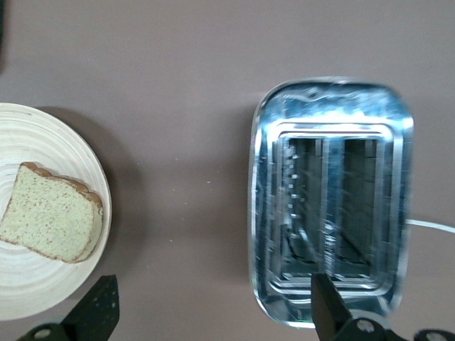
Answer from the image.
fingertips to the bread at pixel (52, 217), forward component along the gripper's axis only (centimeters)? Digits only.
31.7
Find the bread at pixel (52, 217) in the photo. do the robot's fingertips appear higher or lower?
Lower.
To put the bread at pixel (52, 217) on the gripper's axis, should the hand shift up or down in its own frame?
down
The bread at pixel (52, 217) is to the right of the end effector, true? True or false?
False.
